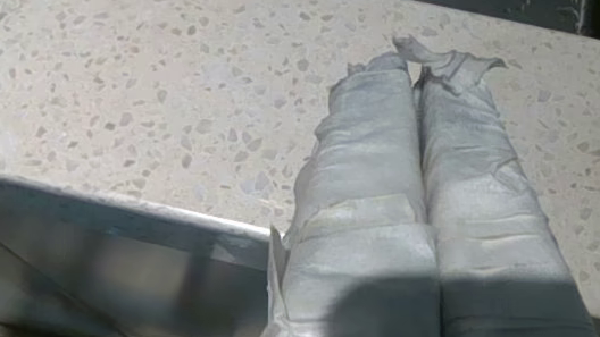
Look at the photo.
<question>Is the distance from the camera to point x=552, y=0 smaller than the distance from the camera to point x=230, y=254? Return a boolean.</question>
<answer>false</answer>
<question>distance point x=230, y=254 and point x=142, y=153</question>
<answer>1.7 inches</answer>
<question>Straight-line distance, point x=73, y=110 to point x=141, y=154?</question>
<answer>1.1 inches</answer>
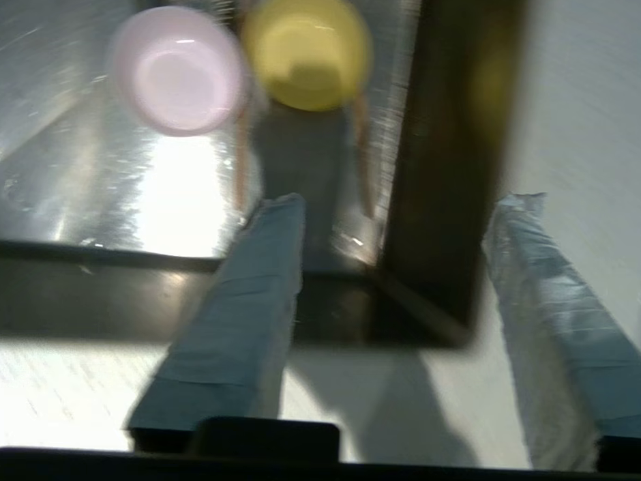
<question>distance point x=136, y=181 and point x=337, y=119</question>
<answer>8.9 inches</answer>
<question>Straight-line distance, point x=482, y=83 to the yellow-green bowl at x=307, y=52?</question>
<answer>7.9 inches</answer>
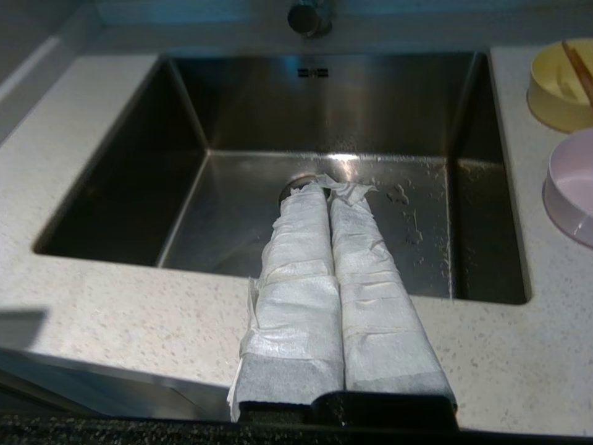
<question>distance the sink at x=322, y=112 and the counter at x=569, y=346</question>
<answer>20.1 inches</answer>
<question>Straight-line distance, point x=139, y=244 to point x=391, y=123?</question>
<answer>18.0 inches</answer>
